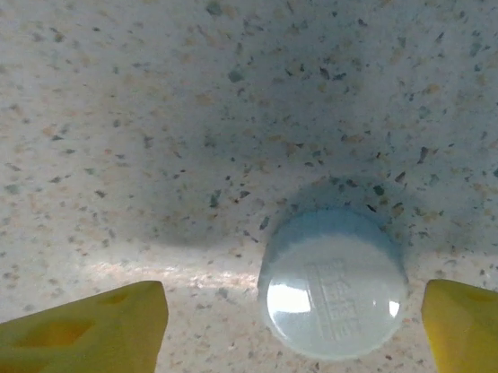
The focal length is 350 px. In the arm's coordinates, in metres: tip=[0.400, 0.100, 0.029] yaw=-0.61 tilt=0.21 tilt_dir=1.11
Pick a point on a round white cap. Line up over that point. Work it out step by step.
Round white cap: at (332, 293)
Spot straight below the gripper: (293, 296)
Error right in the picture ≈ 0.010 m
Error up in the picture ≈ 0.001 m
Picture right, in the arm's axes = (cos(yaw), sin(yaw)) = (cos(-0.61), sin(-0.61)) = (0.820, -0.573)
Picture up, in the arm's axes = (-sin(yaw), cos(yaw)) = (0.573, 0.820)
Move = error right * picture right + error up * picture up = 0.010 * (0.820, -0.573) + 0.001 * (0.573, 0.820) = (0.009, -0.005) m
Goal = tip + move = (0.400, 0.100) + (0.009, -0.005) = (0.409, 0.095) m
Length of the move = sqrt(0.009^2 + (-0.005)^2) = 0.010 m
Lined up before the move (within 0.02 m)? 0.010 < 0.02, so yes
